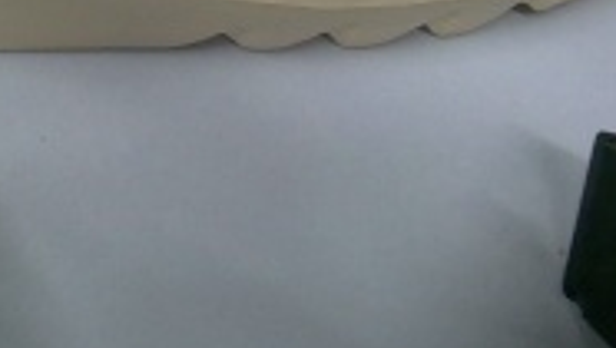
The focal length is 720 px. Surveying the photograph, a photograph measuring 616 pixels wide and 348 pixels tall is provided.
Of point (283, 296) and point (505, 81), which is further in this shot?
point (505, 81)

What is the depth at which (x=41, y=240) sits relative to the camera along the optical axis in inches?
4.20

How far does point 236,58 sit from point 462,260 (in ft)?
0.158

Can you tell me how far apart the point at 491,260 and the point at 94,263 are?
0.060 m

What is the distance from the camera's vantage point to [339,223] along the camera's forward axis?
4.59 inches

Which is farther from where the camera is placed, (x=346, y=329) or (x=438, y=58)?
(x=438, y=58)

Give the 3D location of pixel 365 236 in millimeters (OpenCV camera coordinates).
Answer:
(8, 9, 117)

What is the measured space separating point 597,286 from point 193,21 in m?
0.065

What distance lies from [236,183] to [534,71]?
0.185ft

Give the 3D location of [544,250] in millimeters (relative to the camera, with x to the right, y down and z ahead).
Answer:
(35, 11, 121)

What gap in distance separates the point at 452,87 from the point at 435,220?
2.4 centimetres

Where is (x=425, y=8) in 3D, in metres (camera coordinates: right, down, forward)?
(0.018, -0.027, 0.120)

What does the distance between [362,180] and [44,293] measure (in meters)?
0.053

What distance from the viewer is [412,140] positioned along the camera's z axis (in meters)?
0.124

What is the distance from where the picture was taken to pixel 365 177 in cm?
12.0

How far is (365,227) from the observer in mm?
117

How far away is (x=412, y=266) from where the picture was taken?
0.116m

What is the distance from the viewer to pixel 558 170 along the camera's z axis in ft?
0.417

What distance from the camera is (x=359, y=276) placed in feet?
0.375

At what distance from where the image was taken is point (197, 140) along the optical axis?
117 millimetres
